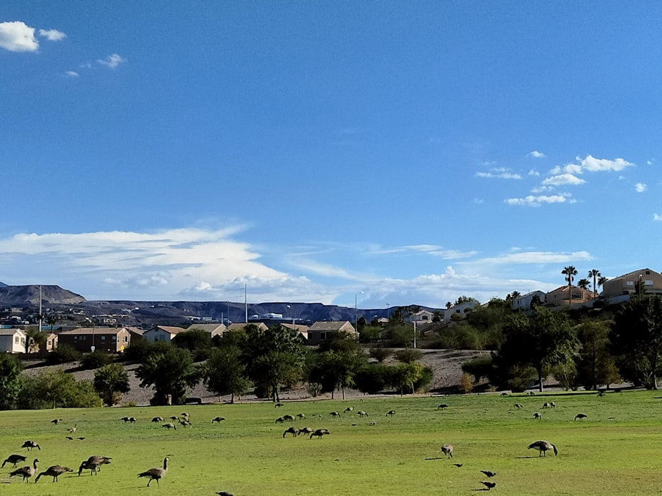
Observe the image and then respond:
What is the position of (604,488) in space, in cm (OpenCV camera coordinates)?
(757, 667, 2059)

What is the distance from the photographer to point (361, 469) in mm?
25733

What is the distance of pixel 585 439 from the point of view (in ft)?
111

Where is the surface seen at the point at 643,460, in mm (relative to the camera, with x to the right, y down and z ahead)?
(10889, 7429, 25935)

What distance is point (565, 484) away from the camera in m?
21.4

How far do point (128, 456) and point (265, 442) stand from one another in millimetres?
7756

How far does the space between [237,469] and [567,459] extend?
11.9 meters

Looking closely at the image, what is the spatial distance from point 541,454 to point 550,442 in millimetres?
4901

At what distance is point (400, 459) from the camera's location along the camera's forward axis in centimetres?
2834

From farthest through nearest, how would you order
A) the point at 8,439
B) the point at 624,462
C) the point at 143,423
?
the point at 143,423, the point at 8,439, the point at 624,462

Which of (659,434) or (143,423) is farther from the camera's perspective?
(143,423)

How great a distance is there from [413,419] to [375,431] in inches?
381

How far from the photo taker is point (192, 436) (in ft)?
140

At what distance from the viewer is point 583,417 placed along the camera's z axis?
47.0 meters

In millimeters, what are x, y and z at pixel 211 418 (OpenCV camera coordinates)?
(-9777, 13918, 60597)

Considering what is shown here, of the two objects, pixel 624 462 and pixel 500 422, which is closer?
pixel 624 462

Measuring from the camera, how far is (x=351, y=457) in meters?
29.2

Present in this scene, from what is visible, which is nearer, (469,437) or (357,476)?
(357,476)

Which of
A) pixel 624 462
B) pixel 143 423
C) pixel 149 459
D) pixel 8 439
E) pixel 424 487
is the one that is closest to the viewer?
pixel 424 487

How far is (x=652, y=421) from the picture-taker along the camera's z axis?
141ft

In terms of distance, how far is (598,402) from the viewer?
6226 cm

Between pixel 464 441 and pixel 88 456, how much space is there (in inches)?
668

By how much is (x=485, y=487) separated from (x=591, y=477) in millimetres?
3836
